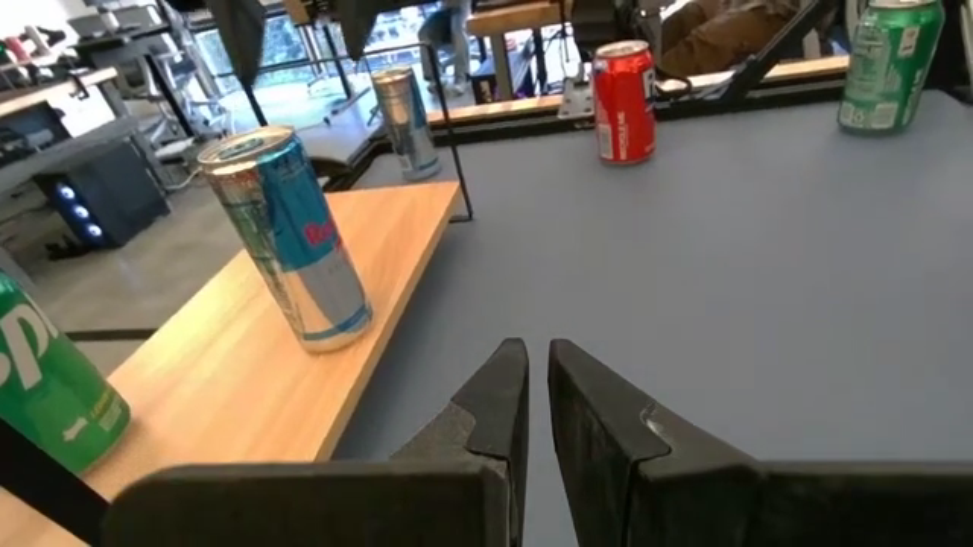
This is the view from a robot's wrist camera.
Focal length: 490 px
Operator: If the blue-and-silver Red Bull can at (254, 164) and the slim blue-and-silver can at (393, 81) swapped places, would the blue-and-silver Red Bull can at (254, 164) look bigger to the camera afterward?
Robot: No
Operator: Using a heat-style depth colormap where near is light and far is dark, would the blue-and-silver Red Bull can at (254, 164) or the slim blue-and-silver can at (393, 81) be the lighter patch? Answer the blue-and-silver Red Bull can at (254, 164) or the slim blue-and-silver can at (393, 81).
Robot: The blue-and-silver Red Bull can
